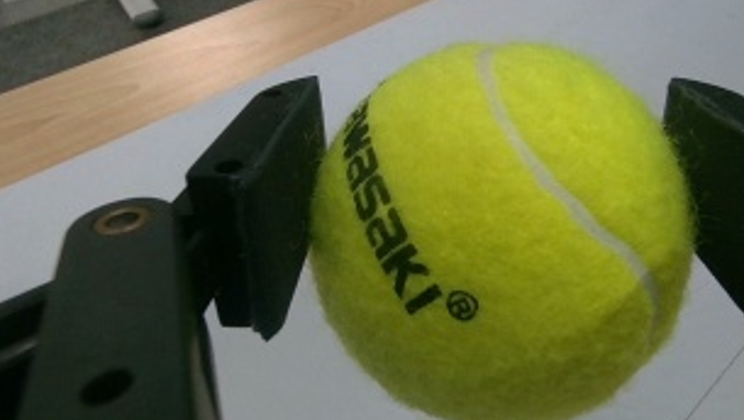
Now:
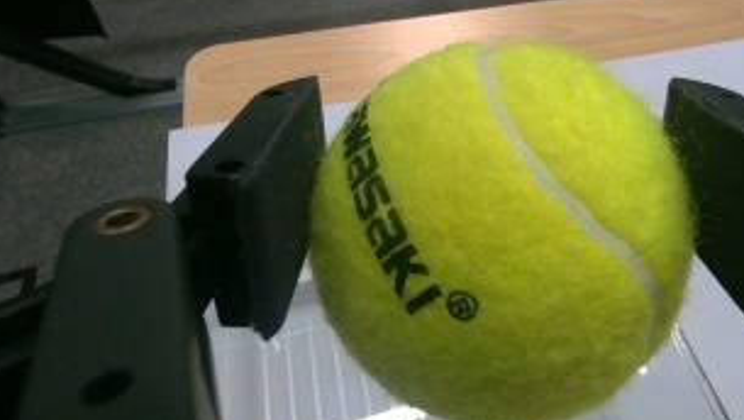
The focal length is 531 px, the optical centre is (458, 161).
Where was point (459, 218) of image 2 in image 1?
moved
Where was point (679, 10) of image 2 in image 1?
[271, 26]
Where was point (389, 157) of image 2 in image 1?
moved
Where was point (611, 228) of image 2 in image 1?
moved
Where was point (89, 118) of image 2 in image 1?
out of view
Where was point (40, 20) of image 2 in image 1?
out of view
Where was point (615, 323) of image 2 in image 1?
moved
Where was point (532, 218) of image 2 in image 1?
moved
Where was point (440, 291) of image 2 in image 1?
moved
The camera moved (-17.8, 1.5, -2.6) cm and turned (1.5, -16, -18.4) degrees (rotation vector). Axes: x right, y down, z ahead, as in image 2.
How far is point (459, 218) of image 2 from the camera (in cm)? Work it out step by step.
In image 1: it moved, so can't triangulate
Estimated depth ~ 7.9 cm
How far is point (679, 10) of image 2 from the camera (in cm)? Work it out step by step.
In image 1: (271, 26)
Lens distortion: small
Corrected for the turn = (271, 26) rotated by (-1.5, 16, 18.4) degrees = (471, 20)
Parallax in x = 471 - 679 = -208 px
Pixels from centre = 471 - 458 = 13 px
Depth = (focal length * move right - pixels from centre * move ahead) / parallax = (531 * (-17.8) - 13 * (-2.6)) / (-208) = (-9451.8 - (-33.8)) / (-208) = -9418 / (-208) = 45.3 cm
